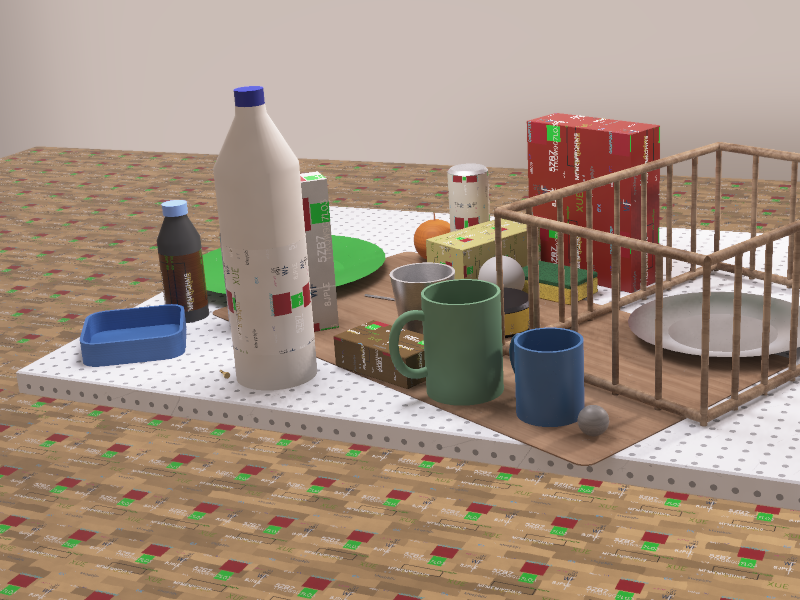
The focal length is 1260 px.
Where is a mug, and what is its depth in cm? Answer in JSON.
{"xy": [548, 376], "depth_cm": 118.0}
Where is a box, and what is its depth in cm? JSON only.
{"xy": [585, 158], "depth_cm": 154.0}
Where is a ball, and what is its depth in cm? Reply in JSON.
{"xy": [593, 420], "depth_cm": 115.6}
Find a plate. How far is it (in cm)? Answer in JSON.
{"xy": [689, 324], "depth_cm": 141.9}
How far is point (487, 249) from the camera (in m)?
1.561
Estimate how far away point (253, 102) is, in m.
1.256
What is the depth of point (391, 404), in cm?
127.3
